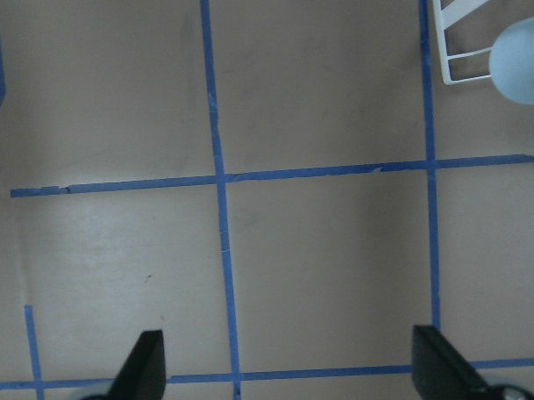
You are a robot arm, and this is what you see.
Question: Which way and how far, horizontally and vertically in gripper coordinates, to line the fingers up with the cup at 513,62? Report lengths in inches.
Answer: The gripper should go 8.7 inches to the right and 5.9 inches up.

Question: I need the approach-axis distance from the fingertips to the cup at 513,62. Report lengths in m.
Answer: Something like 0.227 metres.

